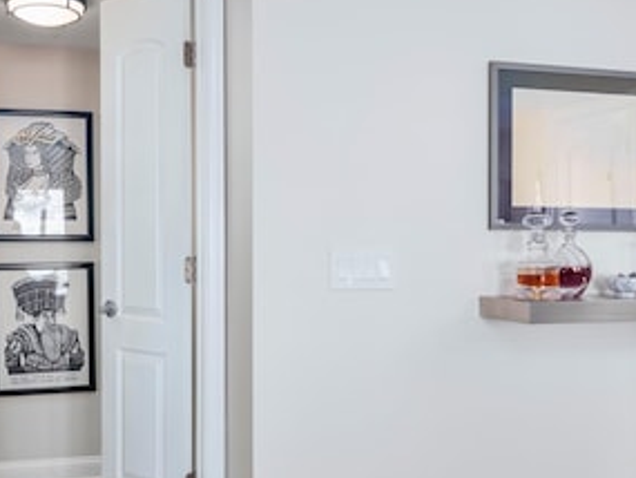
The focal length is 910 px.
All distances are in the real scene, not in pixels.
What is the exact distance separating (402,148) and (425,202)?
0.60 feet

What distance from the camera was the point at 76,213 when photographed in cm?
487

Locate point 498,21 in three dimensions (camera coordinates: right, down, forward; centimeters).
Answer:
(59, -71, 296)

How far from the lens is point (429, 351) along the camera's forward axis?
2.86m

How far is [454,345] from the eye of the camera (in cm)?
289

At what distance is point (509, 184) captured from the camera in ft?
9.64

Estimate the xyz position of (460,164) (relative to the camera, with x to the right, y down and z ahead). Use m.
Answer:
(0.46, -0.24, 2.91)

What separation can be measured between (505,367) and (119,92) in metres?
1.75

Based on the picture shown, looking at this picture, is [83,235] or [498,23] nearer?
[498,23]

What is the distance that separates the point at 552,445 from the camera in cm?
297

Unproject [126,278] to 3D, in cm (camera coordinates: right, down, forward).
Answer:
(-72, 15, 342)

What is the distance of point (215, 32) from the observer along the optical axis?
10.0 feet

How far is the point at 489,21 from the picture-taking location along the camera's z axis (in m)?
2.95

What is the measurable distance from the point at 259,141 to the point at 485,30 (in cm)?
84

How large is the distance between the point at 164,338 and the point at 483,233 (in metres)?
1.19

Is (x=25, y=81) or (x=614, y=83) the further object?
(x=25, y=81)

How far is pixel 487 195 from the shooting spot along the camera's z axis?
2.93 metres

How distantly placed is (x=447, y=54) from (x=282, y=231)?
0.79m

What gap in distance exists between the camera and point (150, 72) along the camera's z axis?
10.8ft

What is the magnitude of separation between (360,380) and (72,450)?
2570 mm

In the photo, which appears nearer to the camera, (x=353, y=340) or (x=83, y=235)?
(x=353, y=340)
